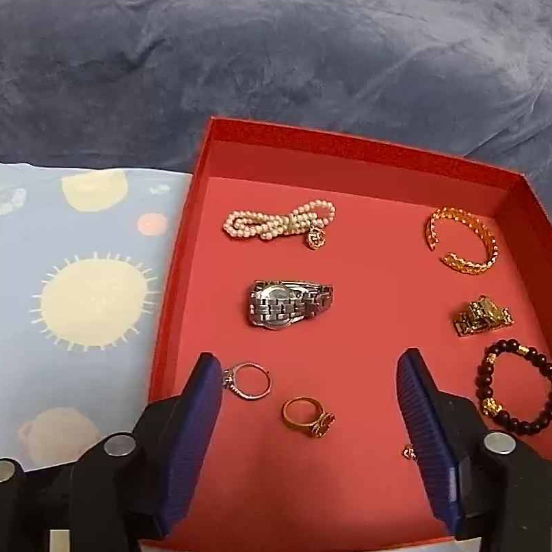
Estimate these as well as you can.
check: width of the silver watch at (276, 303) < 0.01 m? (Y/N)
N

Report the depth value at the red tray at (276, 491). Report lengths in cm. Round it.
About 17 cm from the camera.

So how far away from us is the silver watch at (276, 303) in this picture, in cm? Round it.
It's 22 cm away.

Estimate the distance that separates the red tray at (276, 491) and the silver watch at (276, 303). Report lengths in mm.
95 mm or so.

